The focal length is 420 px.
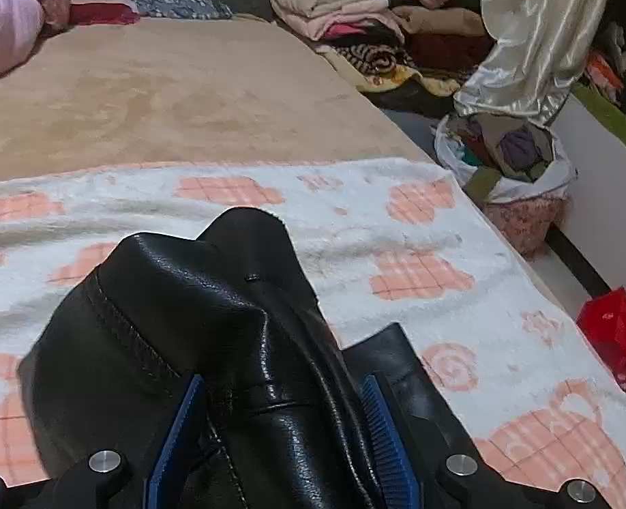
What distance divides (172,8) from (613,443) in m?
1.781

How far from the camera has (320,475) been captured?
8.8 cm

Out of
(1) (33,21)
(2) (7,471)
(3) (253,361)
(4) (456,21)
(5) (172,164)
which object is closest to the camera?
(3) (253,361)

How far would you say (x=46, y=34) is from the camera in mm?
964

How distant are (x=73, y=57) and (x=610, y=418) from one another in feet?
4.179

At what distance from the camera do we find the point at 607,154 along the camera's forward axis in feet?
4.514

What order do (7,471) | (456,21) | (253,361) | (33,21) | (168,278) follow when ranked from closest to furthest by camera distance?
(253,361) → (168,278) → (7,471) → (33,21) → (456,21)

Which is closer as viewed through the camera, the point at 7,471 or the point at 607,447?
the point at 7,471

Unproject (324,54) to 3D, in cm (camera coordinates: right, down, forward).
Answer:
(5.0, -71.3, 138.0)

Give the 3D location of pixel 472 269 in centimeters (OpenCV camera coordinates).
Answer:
(21.0, 1.8, 52.6)

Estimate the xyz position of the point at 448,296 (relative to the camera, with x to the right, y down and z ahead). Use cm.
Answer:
(16.0, 4.7, 47.5)

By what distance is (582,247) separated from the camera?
1519 millimetres

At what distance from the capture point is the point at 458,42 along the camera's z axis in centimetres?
149.8

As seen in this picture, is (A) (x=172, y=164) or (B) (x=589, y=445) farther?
(A) (x=172, y=164)

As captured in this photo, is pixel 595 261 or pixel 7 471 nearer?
pixel 7 471

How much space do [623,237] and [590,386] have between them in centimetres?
131.8

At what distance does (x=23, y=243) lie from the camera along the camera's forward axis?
1.189ft

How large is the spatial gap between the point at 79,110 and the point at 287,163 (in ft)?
1.276

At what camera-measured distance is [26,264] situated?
348mm

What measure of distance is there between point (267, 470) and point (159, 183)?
0.466m

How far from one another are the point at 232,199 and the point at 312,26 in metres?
1.146

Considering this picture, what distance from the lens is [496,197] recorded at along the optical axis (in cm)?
136.3

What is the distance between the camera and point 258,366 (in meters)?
0.107
